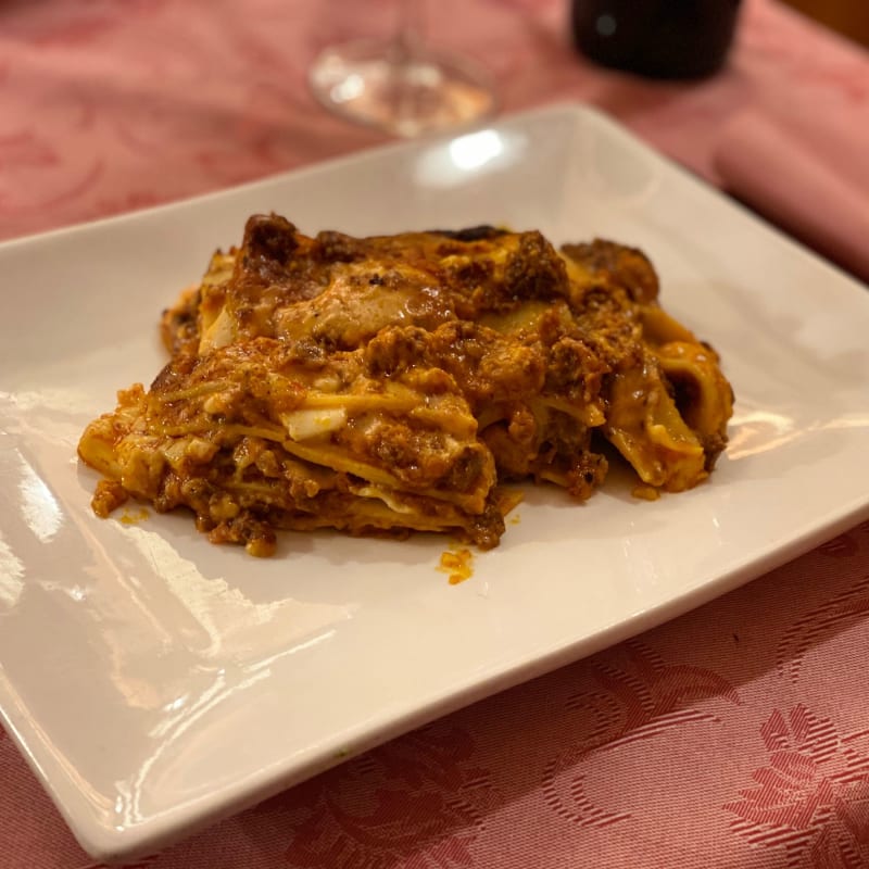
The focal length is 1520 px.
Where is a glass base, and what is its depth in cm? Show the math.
Location: (400, 88)
Edges: (309, 75), (493, 101)
Size in pixels = sqrt((493 - 309)^2 + (101 - 75)^2) = 186 px
Actual size ≈ 7.0 cm
Distance from the camera = focal length * actual size / size in pixels = 1520 * 7.0 / 186 = 57.2 cm
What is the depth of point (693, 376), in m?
0.406
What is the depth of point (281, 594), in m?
0.358
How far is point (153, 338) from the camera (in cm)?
42.0
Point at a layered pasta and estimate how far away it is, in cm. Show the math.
Location: (410, 388)
Edges: (89, 426), (714, 361)
Size in pixels = sqrt((714 - 89)^2 + (426 - 361)^2) = 628 px
Actual size ≈ 15.9 cm
Distance from the camera = focal length * actual size / size in pixels = 1520 * 15.9 / 628 = 38.5 cm
